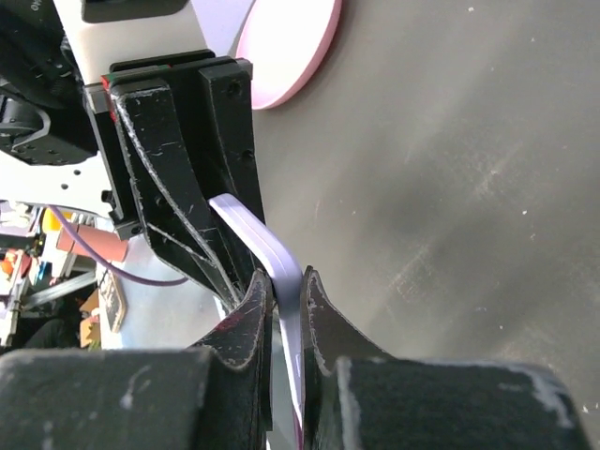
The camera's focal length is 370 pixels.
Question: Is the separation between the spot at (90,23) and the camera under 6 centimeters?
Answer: no

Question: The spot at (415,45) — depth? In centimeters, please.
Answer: 31.7 centimeters

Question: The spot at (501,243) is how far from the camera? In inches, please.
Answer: 9.2 inches

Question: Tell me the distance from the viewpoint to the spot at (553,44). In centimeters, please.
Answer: 23.1 centimeters

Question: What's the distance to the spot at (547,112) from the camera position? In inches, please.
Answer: 9.0 inches

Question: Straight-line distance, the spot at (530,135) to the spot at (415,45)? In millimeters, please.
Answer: 138 millimeters

